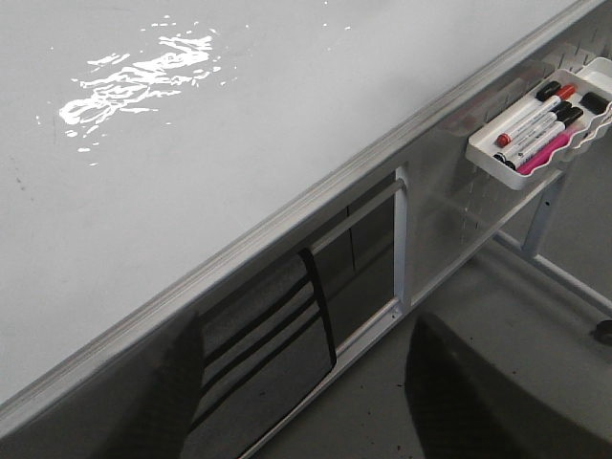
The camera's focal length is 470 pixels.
Input: distance from the surface at (40, 54) to the surface at (434, 234)?
Output: 52.3 centimetres
Input: Does the camera see the surface at (434, 234) from a shorter distance than the surface at (6, 423)?
Output: no
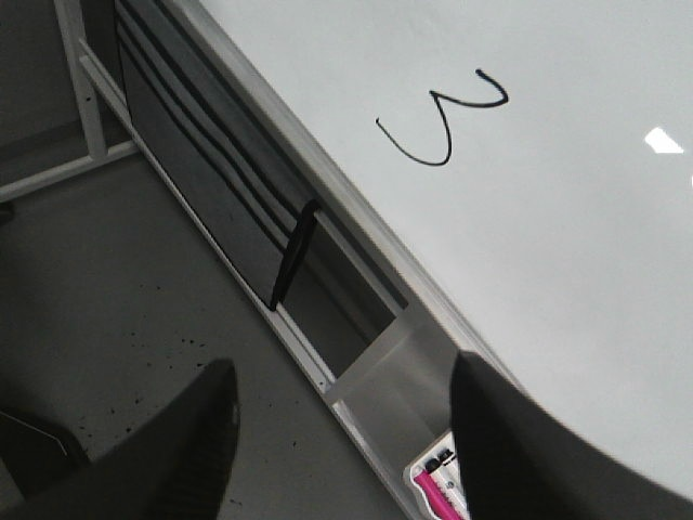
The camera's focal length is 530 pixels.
Input: distance from the surface at (547, 289) to the surface at (639, 105)?
Output: 12.1 centimetres
Input: Does the camera see the surface at (547, 289) from a shorter distance than the surface at (240, 456)?
Output: yes
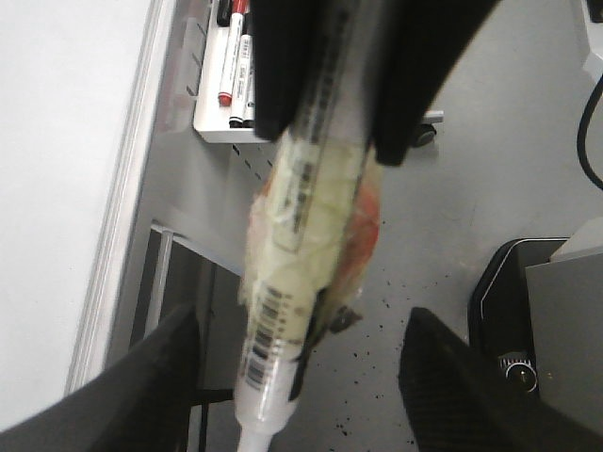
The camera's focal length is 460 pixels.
Input: distance from the surface at (458, 72) to the surface at (58, 365)?
Output: 115.4 centimetres
Input: Does the camera see the surface at (58, 365) from a shorter distance than the surface at (449, 113)?
Output: yes
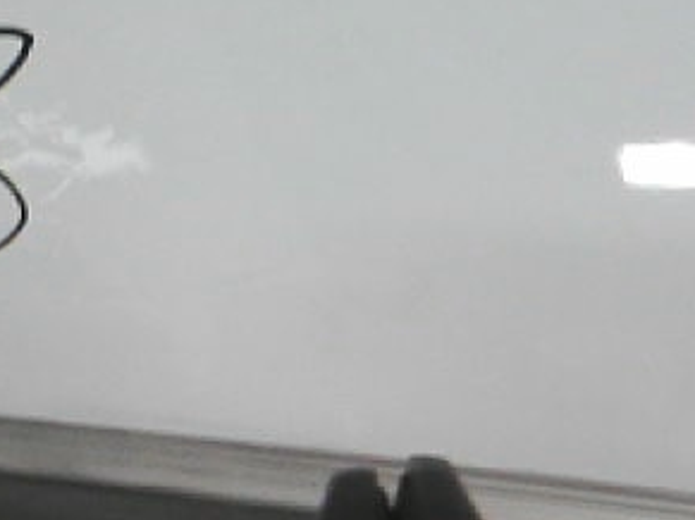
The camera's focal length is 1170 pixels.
Input: distance from the surface at (368, 514) to the surface at (373, 32)?
Output: 26.2 centimetres
Input: Does the camera see the surface at (691, 177) from a shorter distance than the surface at (368, 514)?
Output: no
